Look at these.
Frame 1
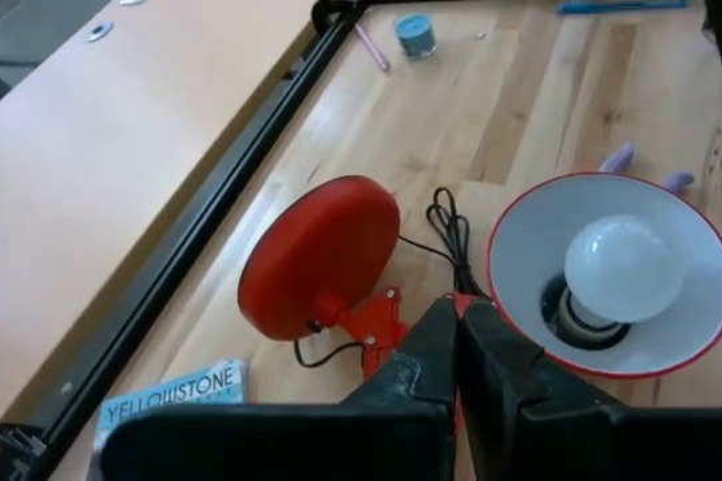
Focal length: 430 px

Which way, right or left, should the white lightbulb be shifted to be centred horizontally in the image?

Left.

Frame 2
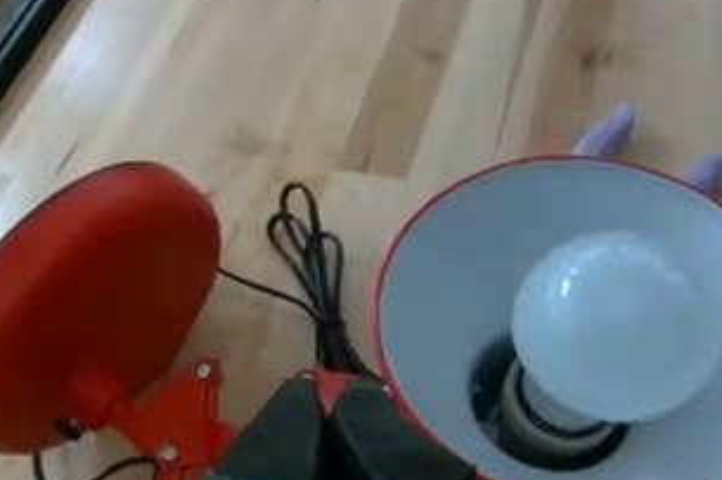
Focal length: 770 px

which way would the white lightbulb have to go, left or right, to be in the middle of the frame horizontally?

Left.

